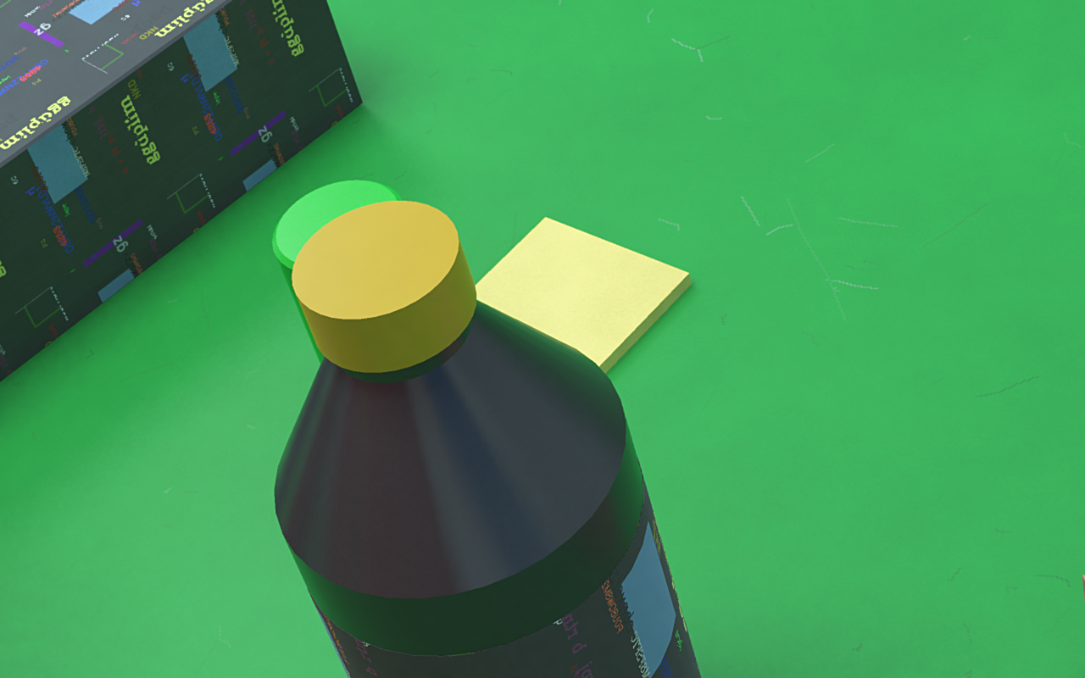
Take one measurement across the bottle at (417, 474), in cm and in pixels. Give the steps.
Physical size ~ 6.8 cm
Opposite edges: (276, 515), (625, 415)
Size in the image = sqrt((625 - 276)**2 + (515 - 415)**2) = 363 px
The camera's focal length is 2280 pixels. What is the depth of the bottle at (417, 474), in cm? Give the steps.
Distance = focal length * physical size / size in the image = 2280 * 6.8 / 363 = 42.7 cm
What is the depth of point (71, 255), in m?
0.659
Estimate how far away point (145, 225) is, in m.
0.674
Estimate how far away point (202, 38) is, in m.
0.661
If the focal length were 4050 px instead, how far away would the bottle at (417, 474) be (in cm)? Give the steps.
Distance = focal length * physical size / size in the image = 4050 * 6.8 / 363 = 75.9 cm
